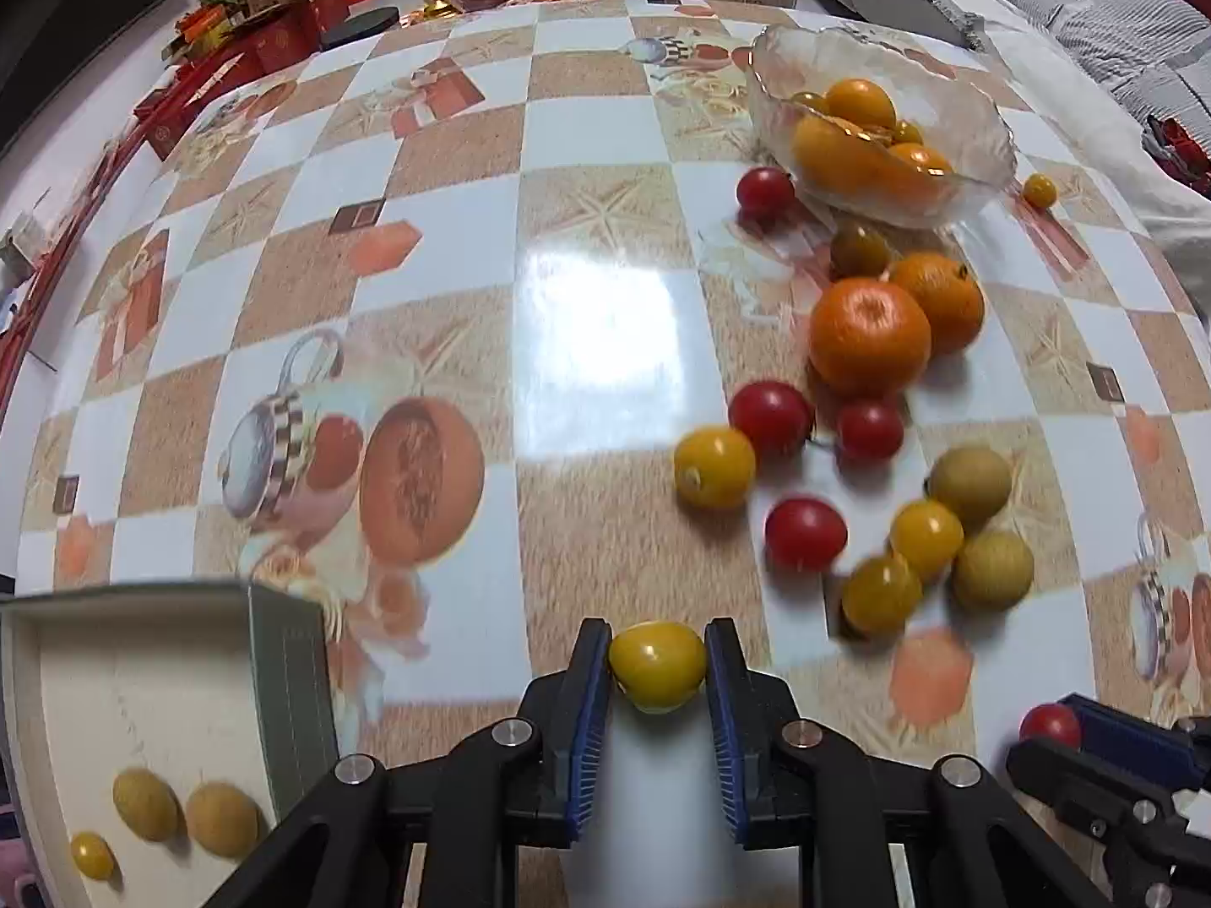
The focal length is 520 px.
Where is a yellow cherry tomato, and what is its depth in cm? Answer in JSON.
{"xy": [655, 660], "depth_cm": 10.9}
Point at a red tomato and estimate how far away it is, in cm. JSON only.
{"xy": [806, 535], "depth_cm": 12.7}
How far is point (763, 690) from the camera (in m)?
0.094
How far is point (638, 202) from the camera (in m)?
0.179
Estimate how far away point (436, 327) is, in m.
0.157
